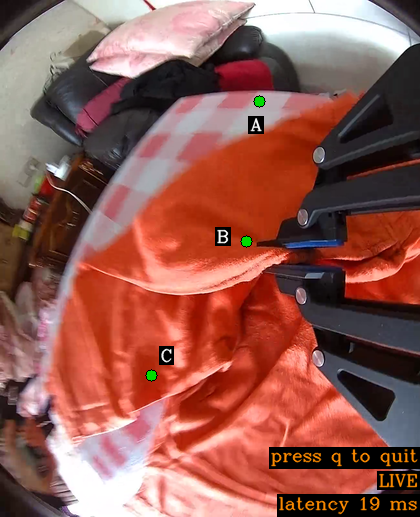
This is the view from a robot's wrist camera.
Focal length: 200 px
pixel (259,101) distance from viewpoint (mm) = 205
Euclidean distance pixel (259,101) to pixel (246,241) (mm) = 224
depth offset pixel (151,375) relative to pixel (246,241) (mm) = 28
